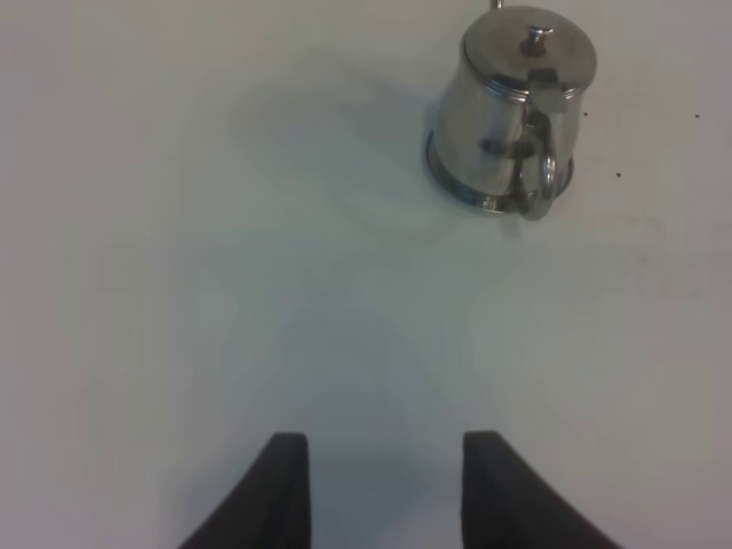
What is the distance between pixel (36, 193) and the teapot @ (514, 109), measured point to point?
Pixel (36, 193) and the teapot @ (514, 109) sit about 10.9 inches from each other.
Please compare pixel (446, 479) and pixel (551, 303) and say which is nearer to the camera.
Between pixel (446, 479) and pixel (551, 303), the one more in the foreground is pixel (446, 479).
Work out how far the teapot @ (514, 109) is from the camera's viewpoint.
The camera is separated from the teapot @ (514, 109) by 14.2 inches.
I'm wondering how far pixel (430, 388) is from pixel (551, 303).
The distance from pixel (551, 303) to pixel (430, 388) is 3.5 inches.
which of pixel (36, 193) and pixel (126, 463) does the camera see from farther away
Of pixel (36, 193) and pixel (126, 463), the more distant from the viewpoint is pixel (36, 193).
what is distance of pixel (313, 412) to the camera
Judging by eye, pixel (313, 412) is 13.8 inches from the camera.
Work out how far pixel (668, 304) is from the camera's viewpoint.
Pixel (668, 304) lies at roughly 15.5 inches from the camera.
